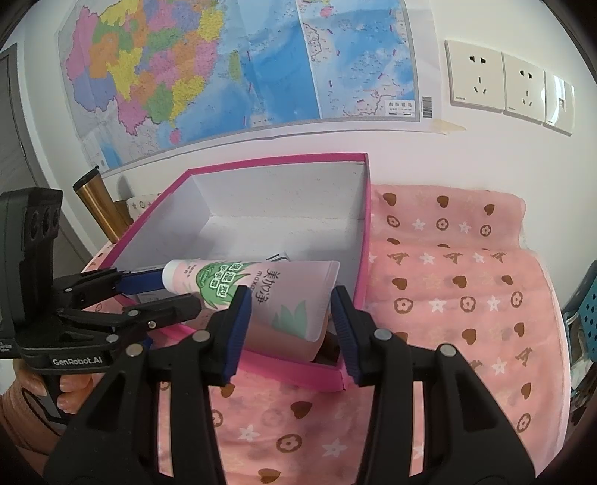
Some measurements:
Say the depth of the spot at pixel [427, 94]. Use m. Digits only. 0.207
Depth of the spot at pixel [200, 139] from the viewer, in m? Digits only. 0.361
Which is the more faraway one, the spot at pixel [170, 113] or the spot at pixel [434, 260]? spot at pixel [170, 113]
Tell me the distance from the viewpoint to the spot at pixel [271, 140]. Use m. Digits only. 0.325
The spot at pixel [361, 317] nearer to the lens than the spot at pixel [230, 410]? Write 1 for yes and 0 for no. 1
